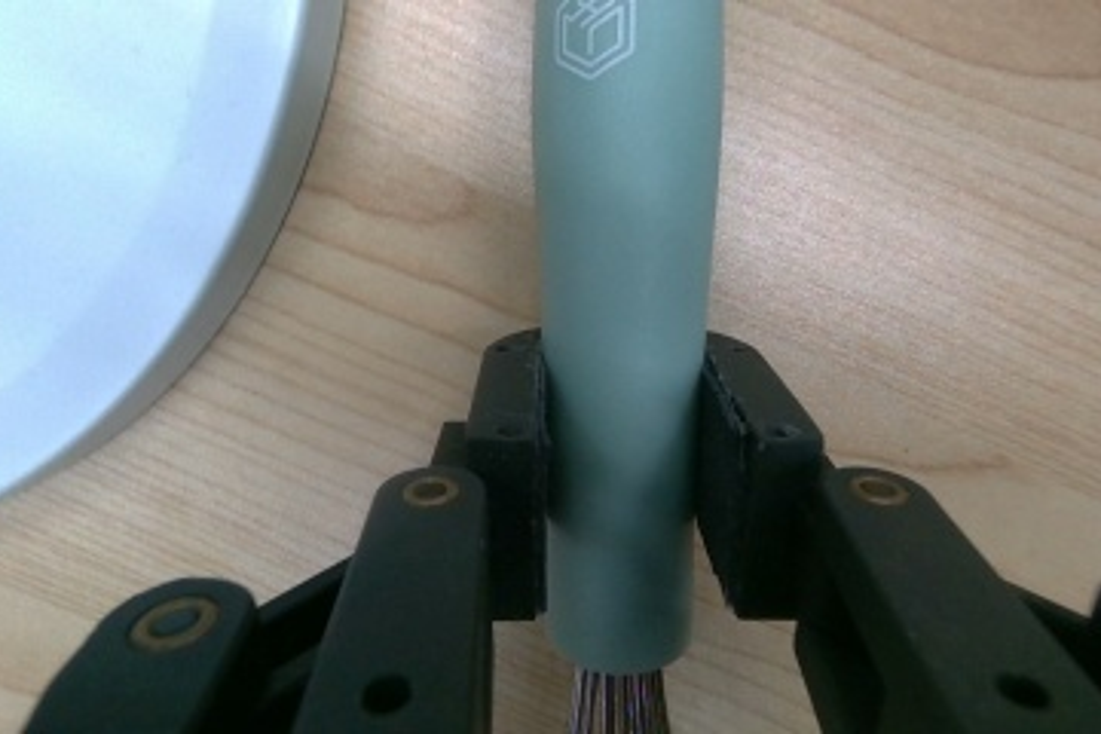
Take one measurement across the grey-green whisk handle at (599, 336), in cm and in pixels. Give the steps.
Actual size: about 1.9 cm
Endpoints: (542, 336), (701, 336)
Apparent size = 701 - 542 = 159 px
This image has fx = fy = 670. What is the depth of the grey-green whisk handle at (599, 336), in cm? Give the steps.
Distance = focal length * actual size / apparent size = 670 * 1.9 / 159 = 8.0 cm
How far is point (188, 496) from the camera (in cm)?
11.2
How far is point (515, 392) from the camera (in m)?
0.08
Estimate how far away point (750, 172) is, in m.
0.10
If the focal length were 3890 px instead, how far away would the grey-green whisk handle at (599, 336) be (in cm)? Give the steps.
Distance = focal length * actual size / apparent size = 3890 * 1.9 / 159 = 46.5 cm
